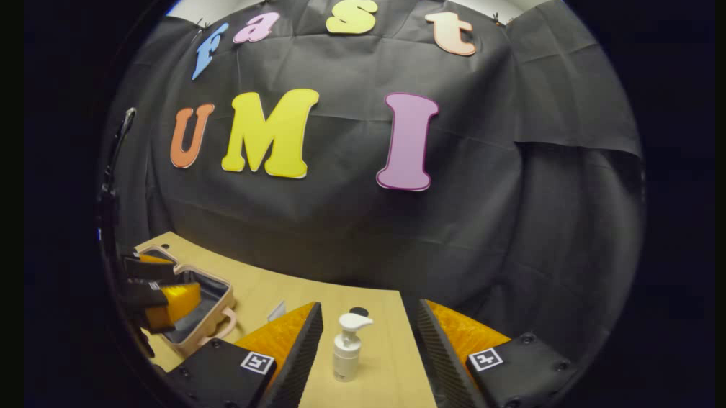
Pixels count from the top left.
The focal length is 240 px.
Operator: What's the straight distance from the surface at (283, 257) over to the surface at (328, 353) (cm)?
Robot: They're about 43.4cm apart.
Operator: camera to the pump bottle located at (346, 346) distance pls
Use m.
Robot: It's about 0.331m away.
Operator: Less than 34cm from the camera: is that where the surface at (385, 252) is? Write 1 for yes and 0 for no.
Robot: 0
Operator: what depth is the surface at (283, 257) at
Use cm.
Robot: Somewhere near 78.2cm.
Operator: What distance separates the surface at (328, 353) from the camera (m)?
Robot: Somewhere near 0.439m.
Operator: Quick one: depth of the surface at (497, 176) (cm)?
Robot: Around 72.2cm.
